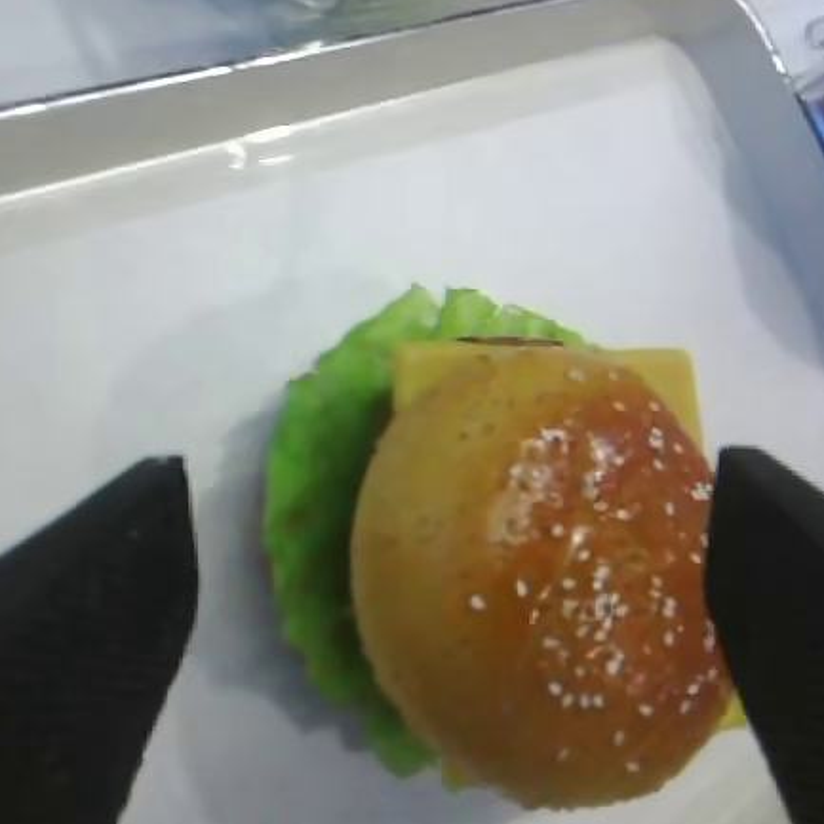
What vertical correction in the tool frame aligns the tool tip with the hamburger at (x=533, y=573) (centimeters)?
The gripper should go 2.9 centimeters down.

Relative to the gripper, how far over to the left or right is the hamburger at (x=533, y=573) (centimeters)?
1.5 centimeters to the right.

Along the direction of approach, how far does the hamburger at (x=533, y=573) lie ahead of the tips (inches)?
I'd say 1.4 inches.

